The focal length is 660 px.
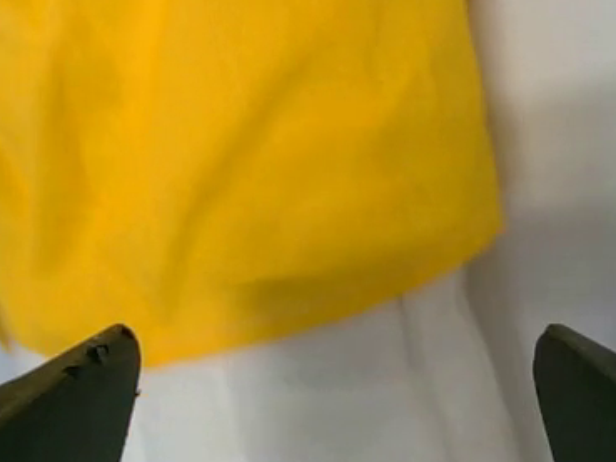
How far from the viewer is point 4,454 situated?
0.299 ft

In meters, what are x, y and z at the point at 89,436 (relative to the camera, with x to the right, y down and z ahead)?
(-0.039, 0.037, 0.120)

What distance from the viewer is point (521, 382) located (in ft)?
0.783

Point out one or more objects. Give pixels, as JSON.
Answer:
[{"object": "pillowcase", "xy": [219, 84]}]

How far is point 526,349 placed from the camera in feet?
0.773

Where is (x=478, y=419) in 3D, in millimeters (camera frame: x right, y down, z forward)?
(65, 72, 245)

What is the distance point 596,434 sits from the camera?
0.359ft

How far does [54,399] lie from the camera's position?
4.18 inches

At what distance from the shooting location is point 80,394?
0.117 meters

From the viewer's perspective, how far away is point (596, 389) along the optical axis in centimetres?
10.9

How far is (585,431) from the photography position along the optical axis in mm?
115
